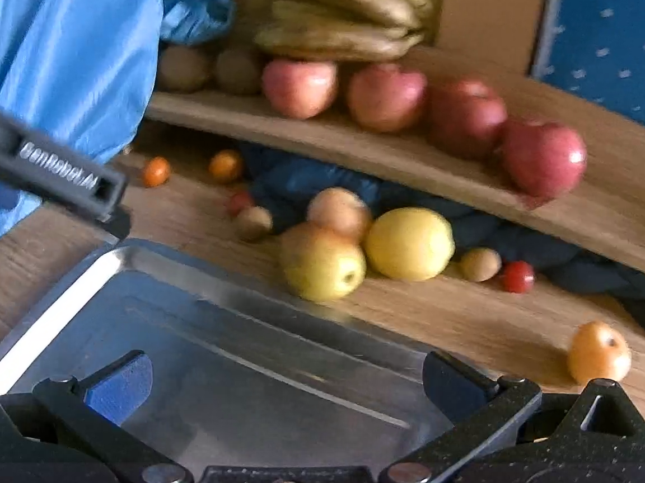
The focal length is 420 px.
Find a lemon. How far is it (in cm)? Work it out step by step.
Position in the image: (410, 244)
Opposite edges: (408, 207), (408, 281)
Apparent span = 281 - 207 = 74 px
Physical span ≈ 5.3 cm
Depth = focal length · physical span / apparent span = 420 · 5.3 / 74 = 30.1 cm
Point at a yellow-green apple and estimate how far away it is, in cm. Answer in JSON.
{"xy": [323, 263], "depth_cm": 26.5}
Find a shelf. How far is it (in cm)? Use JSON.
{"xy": [618, 215], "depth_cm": 27.7}
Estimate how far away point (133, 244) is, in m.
0.307
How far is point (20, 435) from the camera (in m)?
0.058
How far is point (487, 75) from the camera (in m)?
0.319
